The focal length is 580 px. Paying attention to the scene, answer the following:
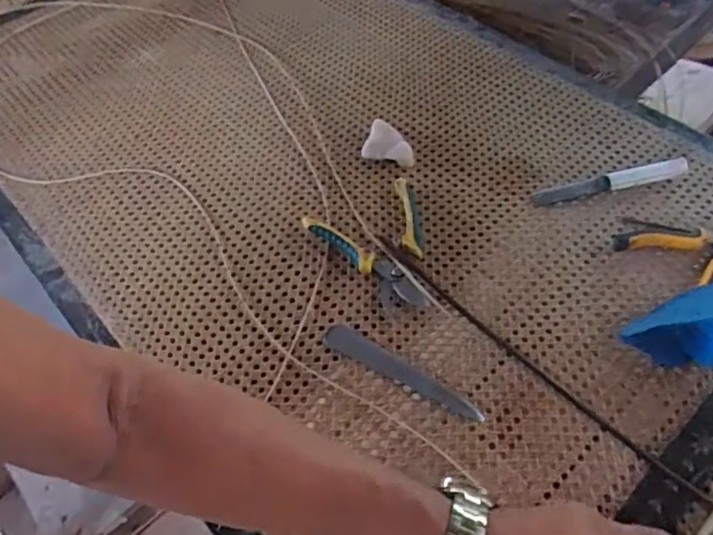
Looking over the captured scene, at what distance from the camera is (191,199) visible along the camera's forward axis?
30.07 inches

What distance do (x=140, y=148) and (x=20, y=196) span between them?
0.543 feet

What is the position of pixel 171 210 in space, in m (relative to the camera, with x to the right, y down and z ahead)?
(-0.237, -0.074, 0.758)

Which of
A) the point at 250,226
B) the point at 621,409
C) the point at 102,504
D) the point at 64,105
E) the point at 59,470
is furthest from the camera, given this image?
the point at 64,105

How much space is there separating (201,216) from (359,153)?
223mm

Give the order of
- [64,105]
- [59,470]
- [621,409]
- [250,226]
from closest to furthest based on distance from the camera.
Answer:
1. [59,470]
2. [621,409]
3. [250,226]
4. [64,105]

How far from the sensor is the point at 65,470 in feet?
1.091

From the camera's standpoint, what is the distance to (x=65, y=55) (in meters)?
1.039

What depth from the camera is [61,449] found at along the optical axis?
31.3 cm

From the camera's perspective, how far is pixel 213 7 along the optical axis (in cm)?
104.7

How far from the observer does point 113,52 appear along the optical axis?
103.5 cm

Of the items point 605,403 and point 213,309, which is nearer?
point 605,403

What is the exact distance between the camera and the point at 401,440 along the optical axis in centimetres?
55.9

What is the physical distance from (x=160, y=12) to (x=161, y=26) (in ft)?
0.159

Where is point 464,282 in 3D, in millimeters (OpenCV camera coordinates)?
(122, 17, 655)

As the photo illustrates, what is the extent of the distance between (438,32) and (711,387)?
2.138 ft

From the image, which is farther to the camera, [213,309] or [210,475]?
[213,309]

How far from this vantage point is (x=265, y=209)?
2.435 feet

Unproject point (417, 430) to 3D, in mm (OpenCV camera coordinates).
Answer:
(59, 155, 560)

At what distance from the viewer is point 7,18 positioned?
1.053 meters

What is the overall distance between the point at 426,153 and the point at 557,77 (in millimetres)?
240

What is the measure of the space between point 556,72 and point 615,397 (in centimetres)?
49.7

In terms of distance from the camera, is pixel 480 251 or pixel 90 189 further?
pixel 90 189
